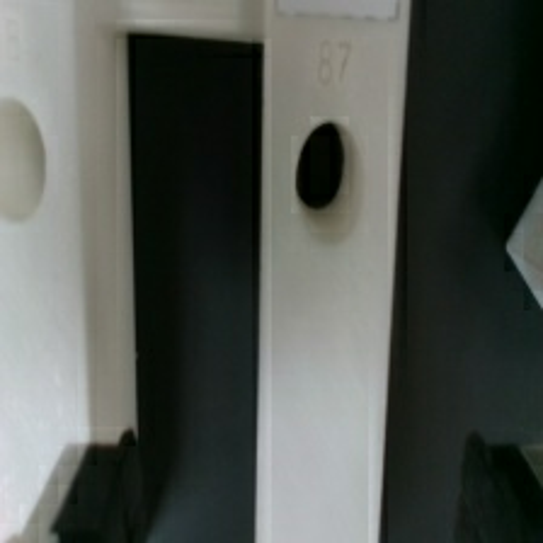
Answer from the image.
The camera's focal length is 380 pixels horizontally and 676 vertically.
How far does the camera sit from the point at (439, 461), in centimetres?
12.3
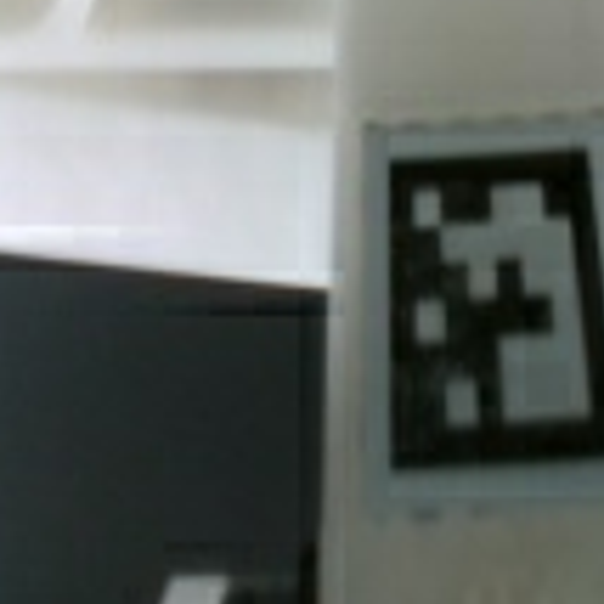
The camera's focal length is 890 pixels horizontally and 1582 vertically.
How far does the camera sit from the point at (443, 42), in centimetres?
8.4
